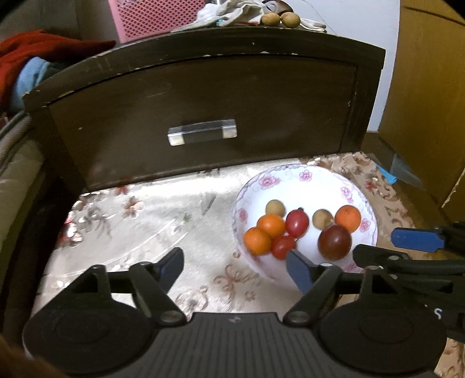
Quick check: width of the drawer handle near (201, 132)?
1.0 inches.
Quick one: the white floral bowl near (307, 177) or the dark wooden cabinet near (203, 96), which is farther out from the camera?
The white floral bowl.
Pick the farther one: the drawer handle near (201, 132) or the large dark red tomato near (334, 242).
The drawer handle.
